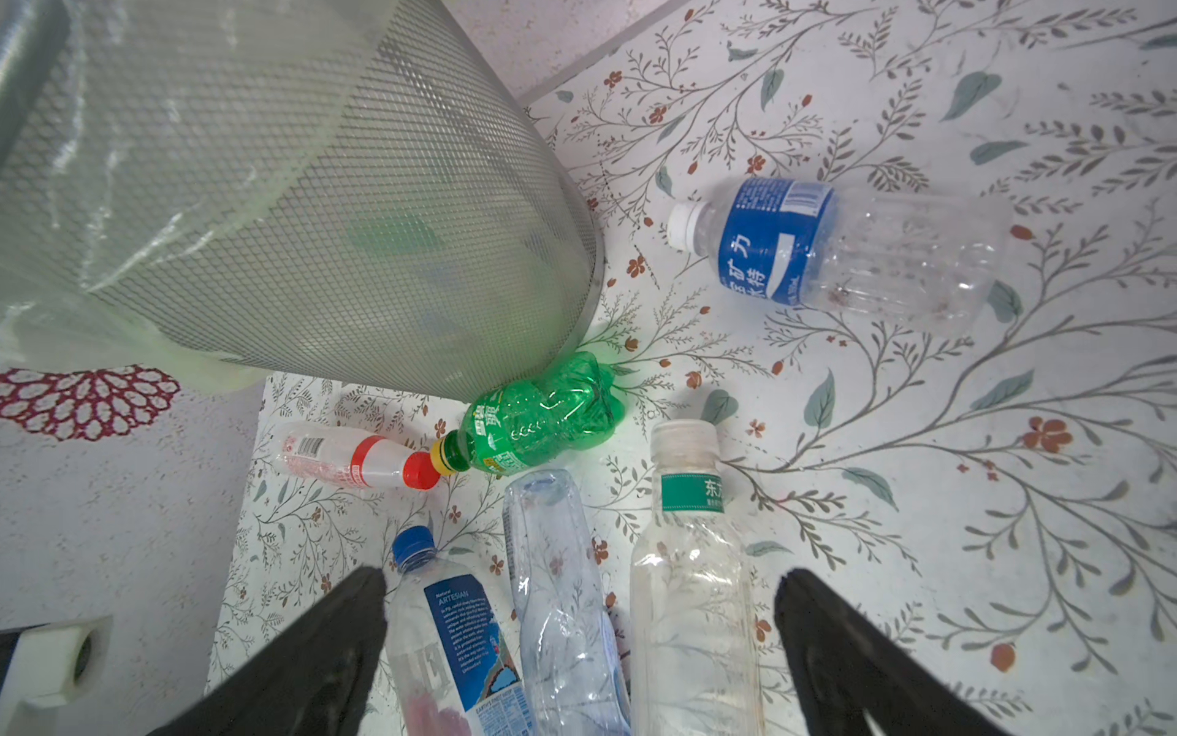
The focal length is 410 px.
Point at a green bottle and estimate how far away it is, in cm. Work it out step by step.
Position in the image: (553, 412)
Edge pixels: (508, 385), (543, 462)
Apparent size = √((543 − 508)² + (462 − 385)²) = 85 px
Real size ≈ 5.7 cm
Distance from the camera = focal length × real size / apparent size = 410 × 5.7 / 85 = 27.5 cm
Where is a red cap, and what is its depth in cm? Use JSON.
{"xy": [423, 476], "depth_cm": 37.2}
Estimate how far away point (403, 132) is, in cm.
17.9
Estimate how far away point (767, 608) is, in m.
0.231
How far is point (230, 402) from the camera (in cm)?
65.1
